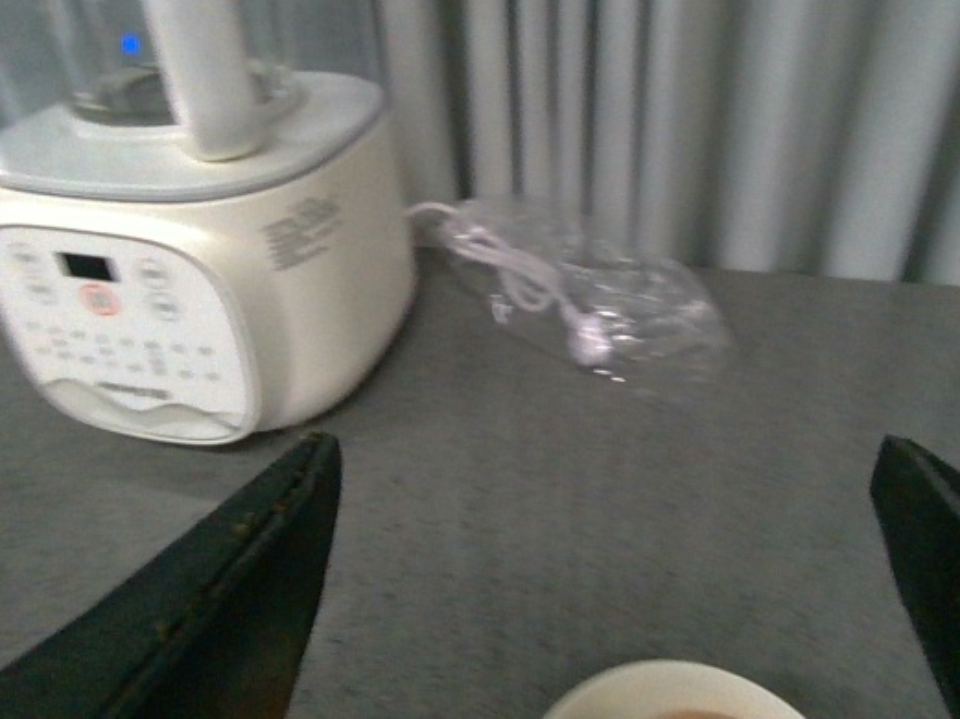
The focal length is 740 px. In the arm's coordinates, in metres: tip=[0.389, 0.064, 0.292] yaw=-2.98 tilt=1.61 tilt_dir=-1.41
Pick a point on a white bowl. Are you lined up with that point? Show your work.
White bowl: pixel (634, 694)
Going straight down, the gripper lands: below the image
Error right in the image ≈ 0.018 m
Error up in the image ≈ 0.089 m
Image right, in the arm's axes = (cos(yaw), sin(yaw)) = (cos(-2.98), sin(-2.98)) = (-0.987, -0.161)
Image up, in the arm's axes = (-sin(yaw), cos(yaw)) = (0.161, -0.987)
Move = error right · image right + error up · image up = 0.018 · (-0.987, -0.161) + 0.089 · (0.161, -0.987) = (-0.003, -0.091) m
Target = tip + move = (0.389, 0.064) + (-0.003, -0.091) = (0.386, -0.027) m
Length of the move = √((-0.003)² + (-0.091)²) = 0.091 m
Lined up (within 0.02 m)? 0.091 ≥ 0.02, so no
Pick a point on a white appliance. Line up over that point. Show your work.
White appliance: pixel (192, 247)
Going straight down, the gripper lands: below the image
Error right in the image ≈ -0.175 m
Error up in the image ≈ 0.235 m
Image right, in the arm's axes = (cos(yaw), sin(yaw)) = (cos(-2.98), sin(-2.98)) = (-0.987, -0.161)
Image up, in the arm's axes = (-sin(yaw), cos(yaw)) = (0.161, -0.987)
Move = error right · image right + error up · image up = -0.175 · (-0.987, -0.161) + 0.235 · (0.161, -0.987) = (0.211, -0.204) m
Target = tip + move = (0.389, 0.064) + (0.211, -0.204) = (0.600, -0.140) m
Length of the move = √(0.211² + (-0.204)²) = 0.293 m
Lined up before moving (within 0.02 m)? 0.293 ≥ 0.02, so no
